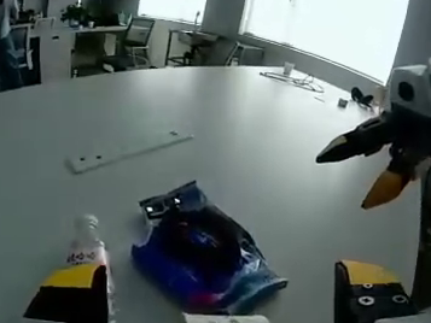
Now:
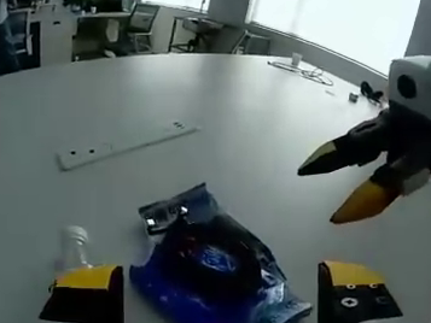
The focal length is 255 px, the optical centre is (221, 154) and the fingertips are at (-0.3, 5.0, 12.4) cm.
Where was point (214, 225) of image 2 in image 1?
[202, 214]
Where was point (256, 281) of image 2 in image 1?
[236, 257]
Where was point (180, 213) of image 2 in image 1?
[174, 203]
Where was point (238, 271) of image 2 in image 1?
[221, 249]
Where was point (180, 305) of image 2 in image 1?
[173, 274]
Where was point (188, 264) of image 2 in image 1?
[180, 243]
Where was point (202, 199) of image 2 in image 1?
[193, 193]
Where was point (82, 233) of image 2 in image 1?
[94, 219]
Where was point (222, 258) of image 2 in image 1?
[208, 239]
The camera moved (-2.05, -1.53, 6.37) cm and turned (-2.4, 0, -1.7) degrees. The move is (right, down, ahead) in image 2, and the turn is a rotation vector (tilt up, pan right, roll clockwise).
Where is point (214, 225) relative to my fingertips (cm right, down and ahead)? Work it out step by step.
In image 1: (202, 214)
Lens distortion: small
Corrected for the turn = (202, 214) rotated by (2.4, 0, 1.7) degrees = (201, 202)
Shift in y = 202 - 225 = -23 px
Pixels from centre = 202 - 154 = 48 px
Depth = (focal length * move down - pixels from centre * move ahead) / shift = (255 * (-1.53) - 48 * 6.37) / (-23) = (-390.15 - 305.76) / (-23) = -695.91 / (-23) = 30.3 cm
Right of the camera ≈ -0.9 cm
Down from the camera ≈ 8.7 cm
Offset = (right, down, depth) - fingertips = (-0.9, 8.7, 30.3) - (-0.3, 5.0, 12.4) = (-0.6, 3.7, 17.9) cm
If I closed now, would that point be between the fingertips? no
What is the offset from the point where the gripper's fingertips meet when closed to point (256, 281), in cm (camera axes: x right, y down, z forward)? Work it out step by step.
In image 1: (236, 257)
Lens distortion: too large to triangulate
Depth ≈ 22.6 cm
Right of the camera ≈ 3.5 cm
Down from the camera ≈ 12.4 cm
Offset = (right, down, depth) - fingertips = (3.5, 12.4, 22.6) - (-0.3, 5.0, 12.4) = (3.8, 7.4, 10.2) cm
If I closed now, would that point be between the fingertips? no
